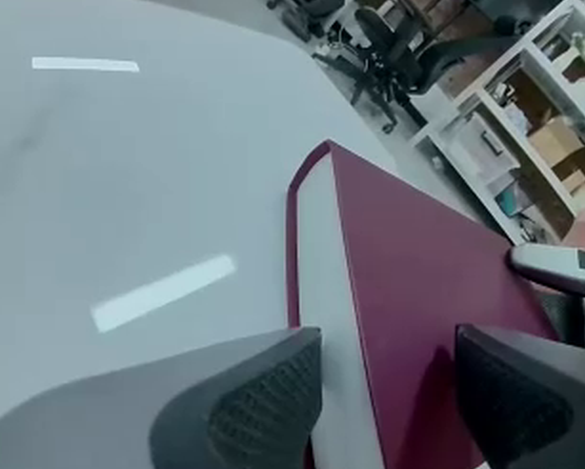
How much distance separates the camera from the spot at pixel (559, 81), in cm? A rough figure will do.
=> 104 cm, roughly.
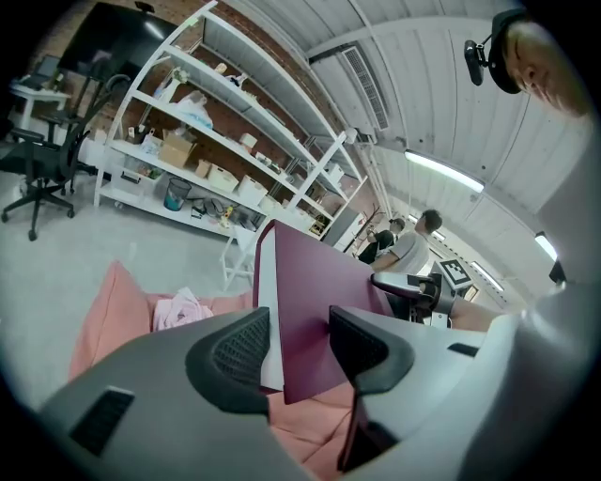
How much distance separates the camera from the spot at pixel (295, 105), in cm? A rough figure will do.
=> 140 cm, roughly.
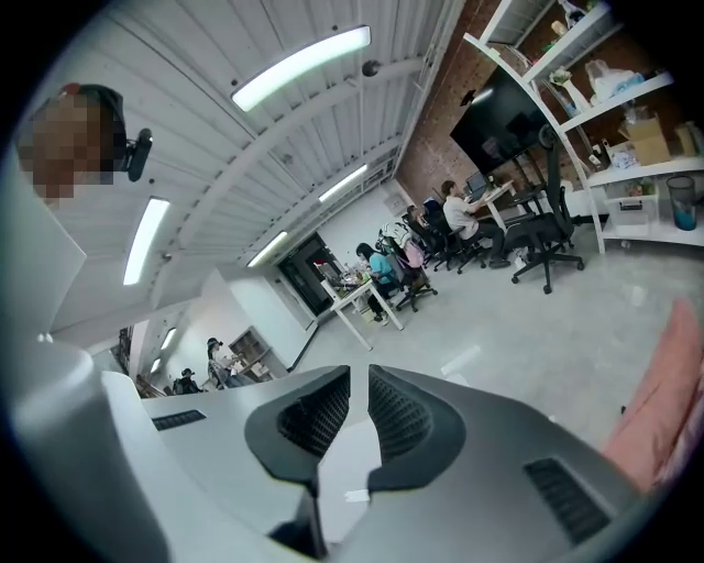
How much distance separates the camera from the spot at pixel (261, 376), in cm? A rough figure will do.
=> 297 cm, roughly.
